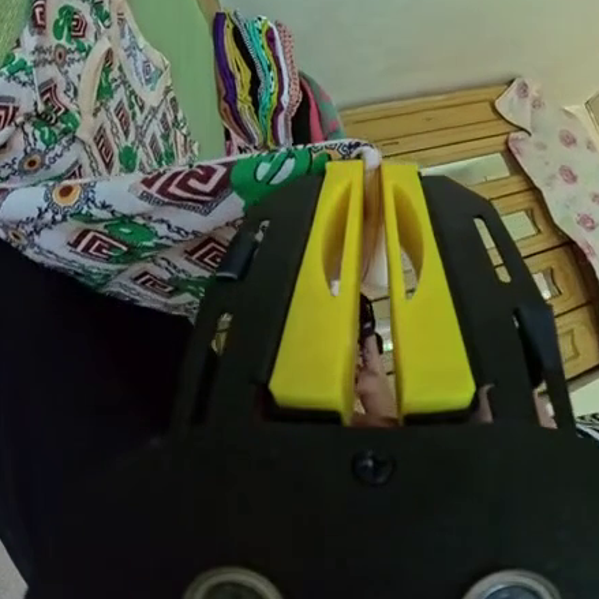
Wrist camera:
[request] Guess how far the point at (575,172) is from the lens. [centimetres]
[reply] Maybe 228.7 centimetres.
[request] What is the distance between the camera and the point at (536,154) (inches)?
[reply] 91.2 inches from the camera.
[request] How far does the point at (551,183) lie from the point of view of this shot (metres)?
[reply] 2.300 metres from the camera.
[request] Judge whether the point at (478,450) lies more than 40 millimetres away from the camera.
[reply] yes
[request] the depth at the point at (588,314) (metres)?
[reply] Close to 2.400 metres.
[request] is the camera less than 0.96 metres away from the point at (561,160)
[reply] no
